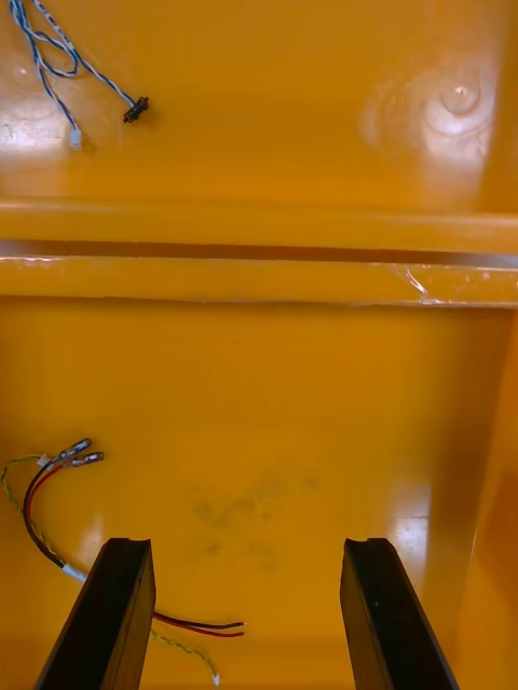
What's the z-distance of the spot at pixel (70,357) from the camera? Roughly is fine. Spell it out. Twenty-three centimetres
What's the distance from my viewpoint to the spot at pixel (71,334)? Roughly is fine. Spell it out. Twenty-two centimetres
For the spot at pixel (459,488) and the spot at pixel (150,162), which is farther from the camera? The spot at pixel (459,488)
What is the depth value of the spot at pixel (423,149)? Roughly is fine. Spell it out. Twenty-one centimetres
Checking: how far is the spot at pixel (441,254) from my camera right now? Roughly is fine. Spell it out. Sixteen centimetres
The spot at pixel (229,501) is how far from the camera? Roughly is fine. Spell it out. Twenty-five centimetres
